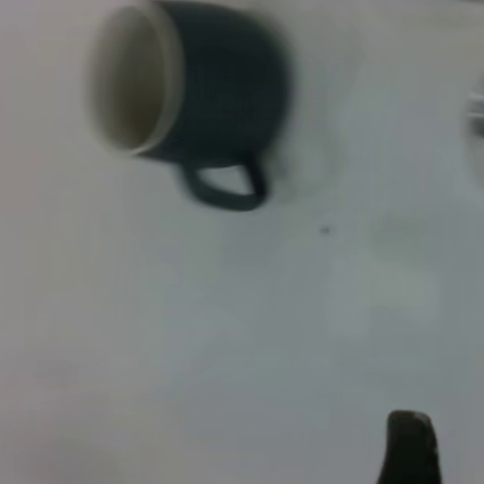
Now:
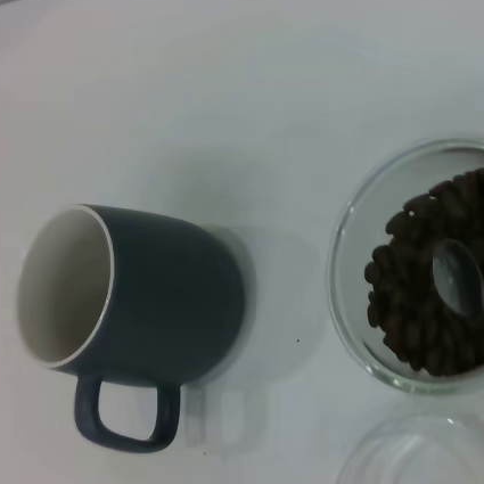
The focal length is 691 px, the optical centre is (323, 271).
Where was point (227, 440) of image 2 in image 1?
[312, 178]
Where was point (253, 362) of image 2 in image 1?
[306, 103]
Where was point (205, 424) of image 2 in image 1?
[288, 178]
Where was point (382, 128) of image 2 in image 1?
out of view
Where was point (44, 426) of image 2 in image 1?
[154, 272]
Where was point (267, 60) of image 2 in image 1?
out of view
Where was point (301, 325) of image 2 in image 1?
[334, 44]
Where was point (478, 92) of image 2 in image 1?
out of view
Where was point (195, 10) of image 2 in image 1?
out of view
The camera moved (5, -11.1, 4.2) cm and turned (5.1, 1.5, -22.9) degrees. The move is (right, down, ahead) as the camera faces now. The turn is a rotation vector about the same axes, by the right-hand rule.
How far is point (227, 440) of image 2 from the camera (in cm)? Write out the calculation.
Match in image 1: (312, 178)
Lens distortion: small
Without the rotation = (312, 178) rotated by (-5.1, -1.5, 22.9) degrees = (319, 238)
Disparity in y = 238 - 440 = -202 px
Pixels from centre = 238 - 271 = -33 px
Depth = (focal length × move down - pixels from centre × move ahead) / disparity = (691 × (-11.1) - (-33) × 4.2) / (-202) = (-7670.1 - (-138.6)) / (-202) = -7531.5 / (-202) = 37.3 cm
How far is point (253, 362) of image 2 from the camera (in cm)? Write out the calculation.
Match in image 1: (306, 103)
Lens distortion: small
Without the rotation = (306, 103) rotated by (-5.1, -1.5, 22.9) degrees = (342, 168)
Disparity in y = 168 - 362 = -194 px
Pixels from centre = 168 - 271 = -103 px
Depth = (focal length × move down - pixels from centre × move ahead) / disparity = (691 × (-11.1) - (-103) × 4.2) / (-194) = (-7670.1 - (-432.6)) / (-194) = -7237.5 / (-194) = 37.3 cm
